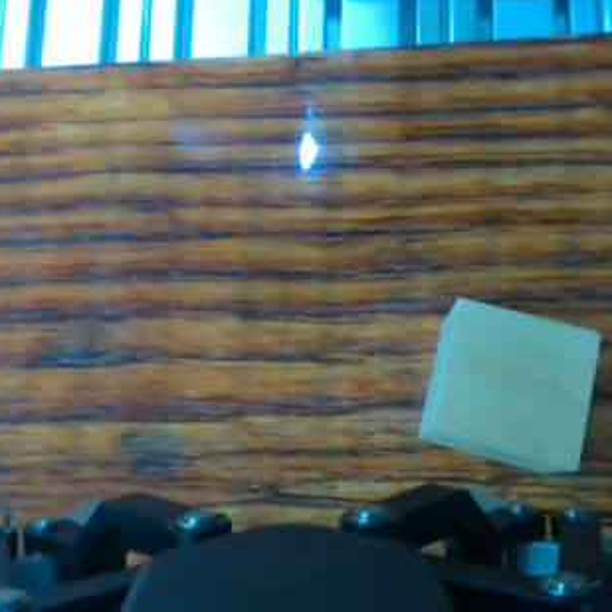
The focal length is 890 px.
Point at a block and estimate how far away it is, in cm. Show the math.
Pixel: (513, 371)
Endpoints: (434, 369), (590, 406)
Apparent span = √((590 − 434)² + (406 − 369)²) = 160 px
True span ≈ 6.5 cm
Distance from the camera = focal length × true span / apparent span = 890 × 6.5 / 160 = 36.2 cm
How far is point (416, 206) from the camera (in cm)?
45.3
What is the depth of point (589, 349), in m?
0.373
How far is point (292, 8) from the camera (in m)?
0.483
